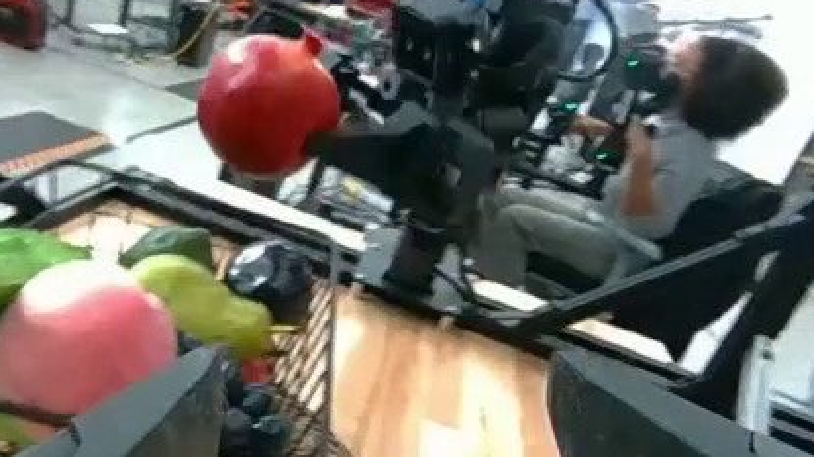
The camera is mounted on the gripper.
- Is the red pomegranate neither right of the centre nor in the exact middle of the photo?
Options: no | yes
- yes
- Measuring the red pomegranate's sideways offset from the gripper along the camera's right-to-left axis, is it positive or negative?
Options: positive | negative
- positive
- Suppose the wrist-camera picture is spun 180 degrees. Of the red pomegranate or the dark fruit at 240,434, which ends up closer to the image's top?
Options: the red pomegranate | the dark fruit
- the dark fruit
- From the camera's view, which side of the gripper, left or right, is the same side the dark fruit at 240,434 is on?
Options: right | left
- left
